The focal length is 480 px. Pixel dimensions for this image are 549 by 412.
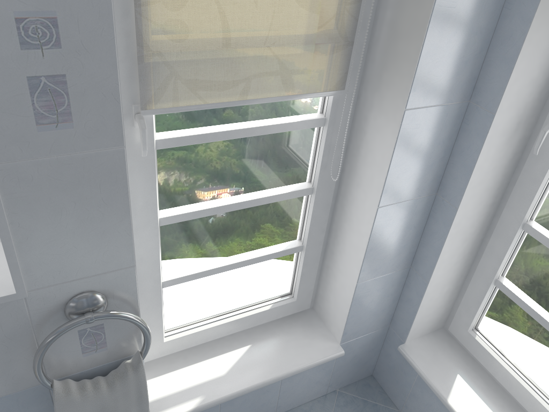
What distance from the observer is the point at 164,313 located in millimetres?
1622

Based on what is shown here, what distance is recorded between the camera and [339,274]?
179cm

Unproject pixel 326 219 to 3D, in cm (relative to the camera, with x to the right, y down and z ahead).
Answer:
(19, 5, 172)

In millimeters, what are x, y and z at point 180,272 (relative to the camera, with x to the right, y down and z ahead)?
(-305, 218, 1551)

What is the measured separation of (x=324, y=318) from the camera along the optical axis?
1.95 m

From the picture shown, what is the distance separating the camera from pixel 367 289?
175cm

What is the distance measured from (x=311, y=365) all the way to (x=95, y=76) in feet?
4.36

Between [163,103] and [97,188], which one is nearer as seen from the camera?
[97,188]

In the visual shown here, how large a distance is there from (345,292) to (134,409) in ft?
2.70

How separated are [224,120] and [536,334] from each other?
1262mm

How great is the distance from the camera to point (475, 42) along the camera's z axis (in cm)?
130

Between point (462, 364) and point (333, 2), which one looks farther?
point (462, 364)

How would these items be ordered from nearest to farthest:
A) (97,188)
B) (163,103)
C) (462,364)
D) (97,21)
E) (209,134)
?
(97,21)
(97,188)
(163,103)
(209,134)
(462,364)

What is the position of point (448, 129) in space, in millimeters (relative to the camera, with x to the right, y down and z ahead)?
(531, -235, 1450)

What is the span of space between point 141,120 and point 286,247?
77 centimetres

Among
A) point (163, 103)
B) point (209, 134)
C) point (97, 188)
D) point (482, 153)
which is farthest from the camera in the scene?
point (482, 153)

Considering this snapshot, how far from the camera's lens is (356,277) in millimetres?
1687

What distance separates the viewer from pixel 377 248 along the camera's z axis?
1633 millimetres

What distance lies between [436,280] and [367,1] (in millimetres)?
1006

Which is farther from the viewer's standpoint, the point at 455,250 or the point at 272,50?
the point at 455,250

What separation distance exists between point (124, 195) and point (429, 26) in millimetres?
849

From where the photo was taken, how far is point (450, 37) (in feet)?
4.08

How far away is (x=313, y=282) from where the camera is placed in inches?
74.6
